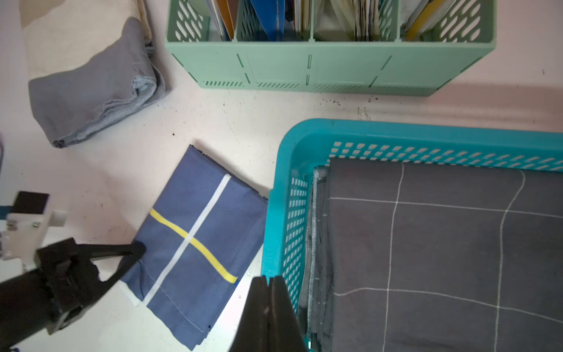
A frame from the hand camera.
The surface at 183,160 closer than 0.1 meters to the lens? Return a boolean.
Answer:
False
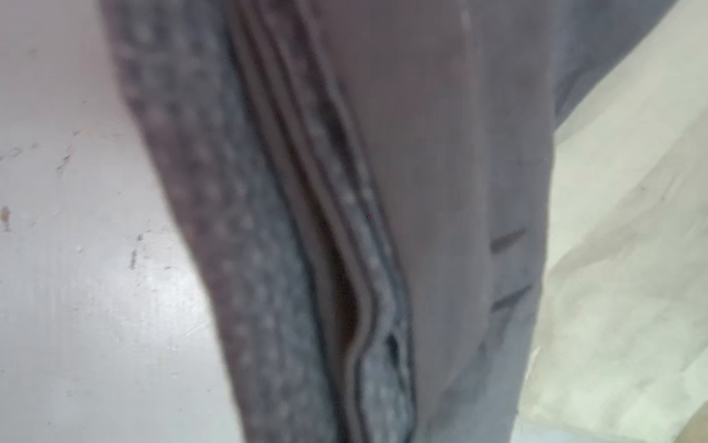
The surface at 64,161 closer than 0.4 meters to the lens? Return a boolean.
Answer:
True
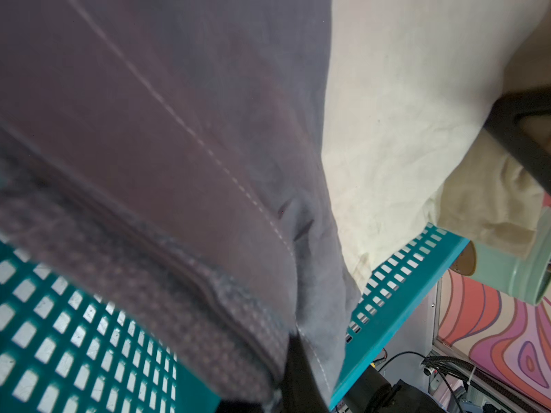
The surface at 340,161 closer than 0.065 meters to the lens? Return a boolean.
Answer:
False
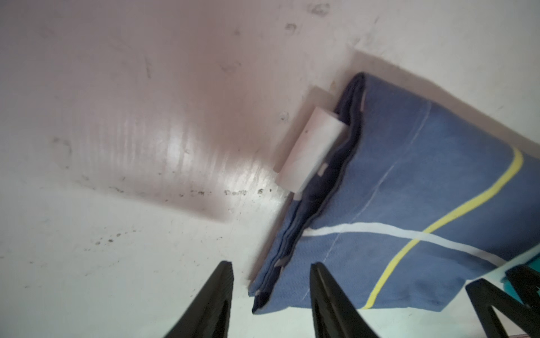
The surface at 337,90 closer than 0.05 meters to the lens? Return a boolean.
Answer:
False
